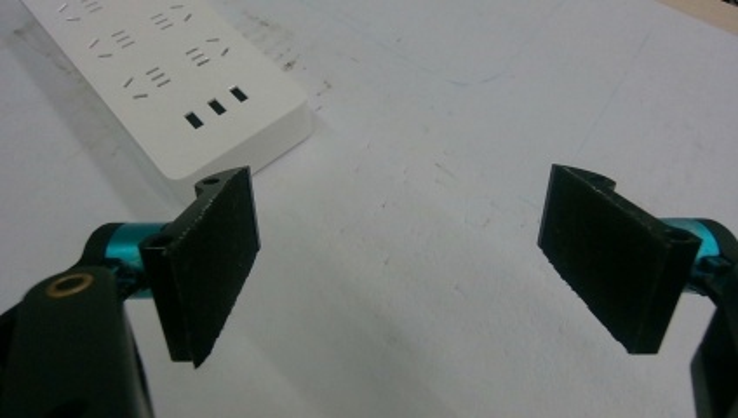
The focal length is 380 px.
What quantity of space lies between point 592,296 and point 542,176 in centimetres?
14.5

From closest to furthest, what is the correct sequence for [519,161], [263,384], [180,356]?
1. [180,356]
2. [263,384]
3. [519,161]

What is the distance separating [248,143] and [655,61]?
28.5cm

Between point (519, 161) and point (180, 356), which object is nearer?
point (180, 356)

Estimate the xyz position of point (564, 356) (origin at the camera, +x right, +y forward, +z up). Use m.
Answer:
(0.092, 0.176, -0.068)

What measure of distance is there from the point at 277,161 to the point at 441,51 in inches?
5.61

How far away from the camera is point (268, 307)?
0.601 ft

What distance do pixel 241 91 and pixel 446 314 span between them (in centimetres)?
15.9

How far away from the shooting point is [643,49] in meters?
0.272

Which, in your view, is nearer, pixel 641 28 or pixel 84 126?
pixel 84 126

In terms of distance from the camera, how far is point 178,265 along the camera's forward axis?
71 mm

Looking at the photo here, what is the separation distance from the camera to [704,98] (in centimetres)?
25.1

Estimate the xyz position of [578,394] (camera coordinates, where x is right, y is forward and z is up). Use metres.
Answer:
(0.095, 0.168, -0.083)

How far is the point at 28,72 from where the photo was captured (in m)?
0.248

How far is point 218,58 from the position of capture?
0.712ft

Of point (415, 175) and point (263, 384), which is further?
point (415, 175)

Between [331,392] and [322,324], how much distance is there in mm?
30

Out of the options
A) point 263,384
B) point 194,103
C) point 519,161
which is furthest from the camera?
point 519,161

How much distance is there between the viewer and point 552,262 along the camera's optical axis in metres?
0.106

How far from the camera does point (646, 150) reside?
9.06 inches

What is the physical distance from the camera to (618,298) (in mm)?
82

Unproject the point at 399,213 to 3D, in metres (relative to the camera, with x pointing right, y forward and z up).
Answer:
(0.018, 0.209, -0.002)

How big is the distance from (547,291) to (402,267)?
0.074 meters
